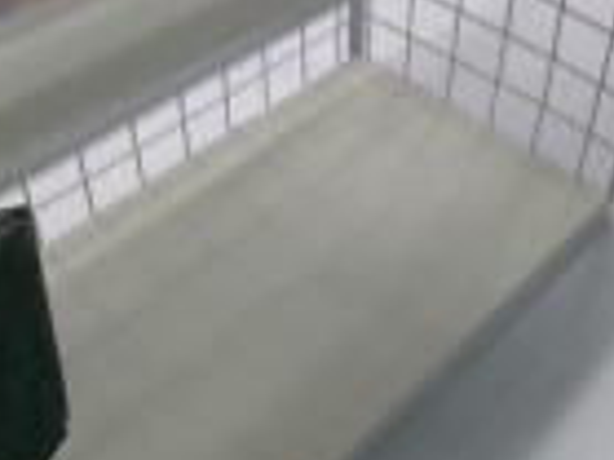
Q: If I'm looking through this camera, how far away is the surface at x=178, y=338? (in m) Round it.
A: 0.36
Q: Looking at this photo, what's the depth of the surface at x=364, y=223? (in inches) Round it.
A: 16
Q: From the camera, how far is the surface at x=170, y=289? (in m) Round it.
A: 0.38
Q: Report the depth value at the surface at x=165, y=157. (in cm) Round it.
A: 44
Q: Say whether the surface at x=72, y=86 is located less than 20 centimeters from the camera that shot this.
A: yep
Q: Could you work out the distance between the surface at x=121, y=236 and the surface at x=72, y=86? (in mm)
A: 237
